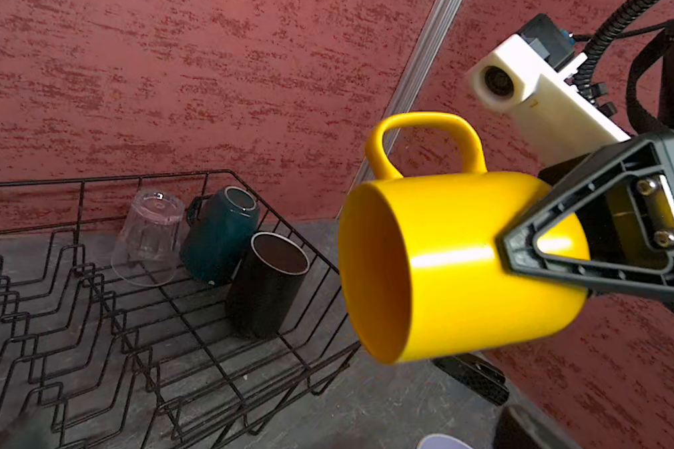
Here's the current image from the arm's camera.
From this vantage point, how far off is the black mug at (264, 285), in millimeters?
That's 538 millimeters.
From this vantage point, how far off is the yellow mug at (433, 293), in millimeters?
That's 181 millimeters.
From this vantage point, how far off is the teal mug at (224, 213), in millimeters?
That's 582 millimeters.
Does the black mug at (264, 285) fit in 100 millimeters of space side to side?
yes
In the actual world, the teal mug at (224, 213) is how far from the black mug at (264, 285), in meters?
Around 0.103 meters.
